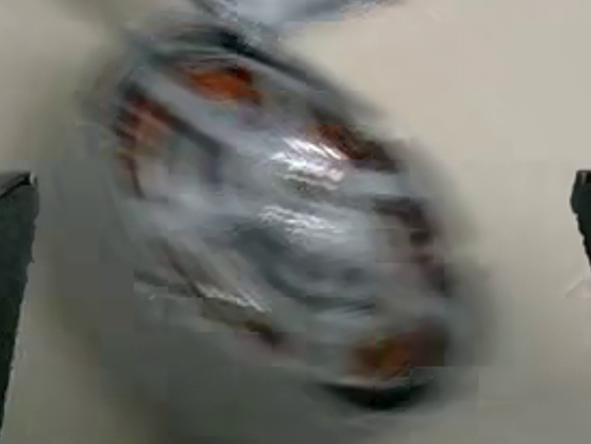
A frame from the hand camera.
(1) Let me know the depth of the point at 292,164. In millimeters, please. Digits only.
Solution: 186
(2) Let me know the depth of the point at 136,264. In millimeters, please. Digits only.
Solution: 142
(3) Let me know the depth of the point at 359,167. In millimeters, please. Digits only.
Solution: 201
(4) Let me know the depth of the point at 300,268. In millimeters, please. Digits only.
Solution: 171
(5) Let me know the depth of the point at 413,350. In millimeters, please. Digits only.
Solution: 176
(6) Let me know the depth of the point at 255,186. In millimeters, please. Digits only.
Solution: 175
